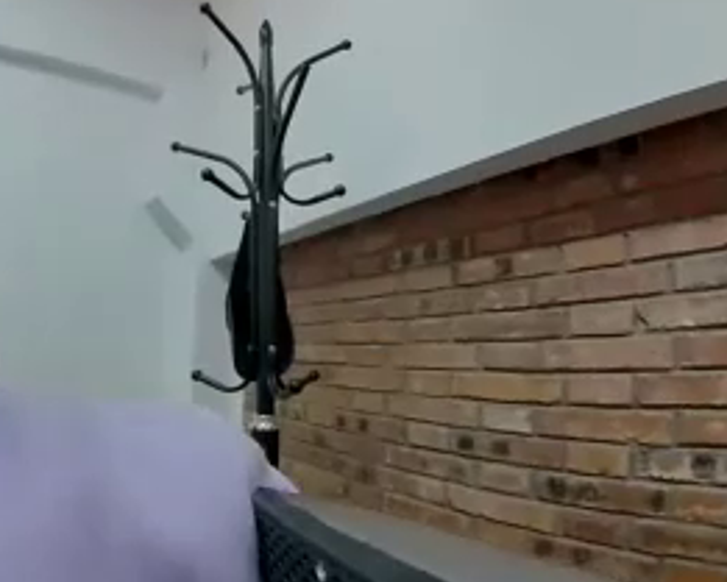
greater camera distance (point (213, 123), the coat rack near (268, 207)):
point (213, 123)
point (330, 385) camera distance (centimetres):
115.0
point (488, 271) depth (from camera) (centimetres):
87.9
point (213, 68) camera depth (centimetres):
154.8
